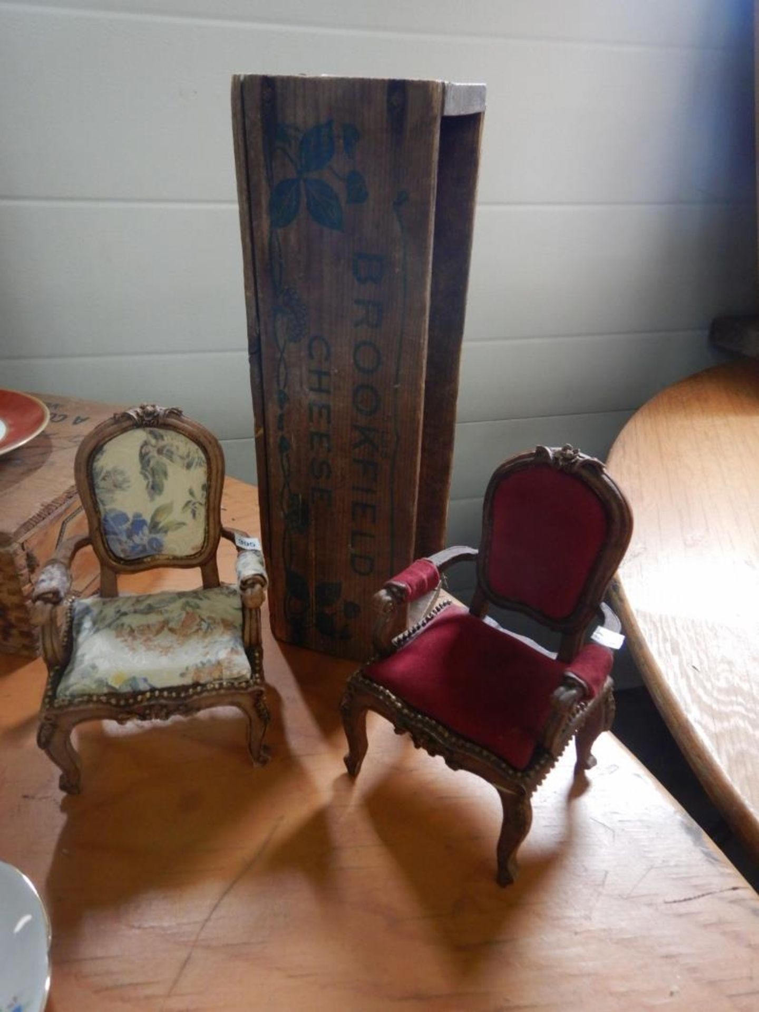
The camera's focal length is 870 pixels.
Question: Find the true width of the wooden crate at (353, 331). Measure in cm. Round it. Just the number.
Answer: 10

Question: Verify: width of the red velvet doll chair at (493, 665) > 18 cm? (yes/no)
Answer: no

Question: how far between the red velvet doll chair at (493, 665) and the wooden crate at (353, 331)
Measure in cm. Round it. Just the number.
Answer: 17

